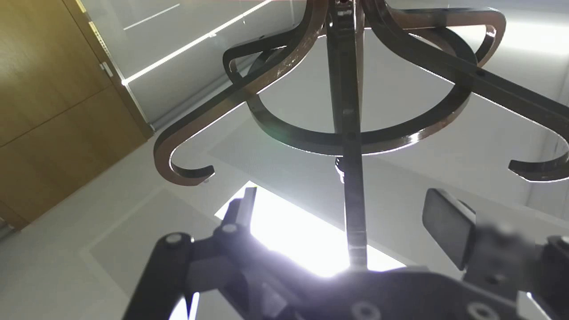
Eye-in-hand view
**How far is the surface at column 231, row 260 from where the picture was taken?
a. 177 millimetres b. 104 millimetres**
b

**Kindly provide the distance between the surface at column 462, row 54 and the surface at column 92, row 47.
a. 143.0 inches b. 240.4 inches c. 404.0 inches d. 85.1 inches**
d

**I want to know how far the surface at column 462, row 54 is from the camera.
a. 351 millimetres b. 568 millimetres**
a

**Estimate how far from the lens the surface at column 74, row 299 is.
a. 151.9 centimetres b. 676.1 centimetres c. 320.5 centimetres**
a

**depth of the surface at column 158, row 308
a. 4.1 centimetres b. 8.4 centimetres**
b

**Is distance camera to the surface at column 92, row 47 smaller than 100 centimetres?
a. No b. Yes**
a

